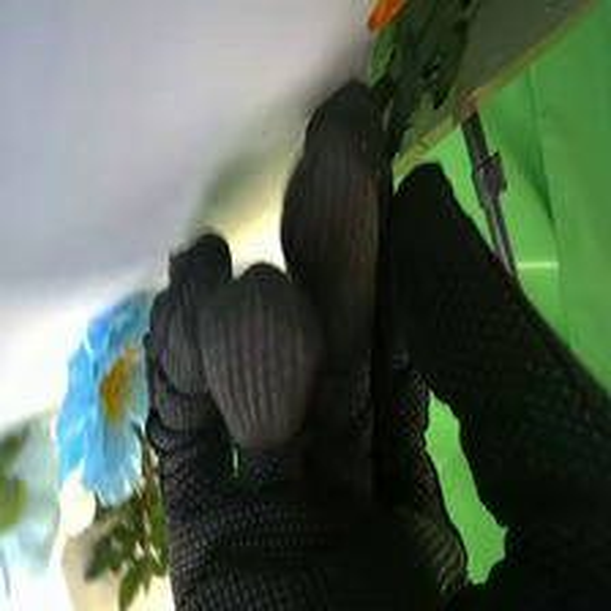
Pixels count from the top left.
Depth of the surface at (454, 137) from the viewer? 1.154 metres
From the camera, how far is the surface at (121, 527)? 2.611 metres
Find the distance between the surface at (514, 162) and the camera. 1.112 metres
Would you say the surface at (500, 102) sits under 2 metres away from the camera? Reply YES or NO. YES
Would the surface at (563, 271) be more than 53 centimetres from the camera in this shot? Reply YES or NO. YES
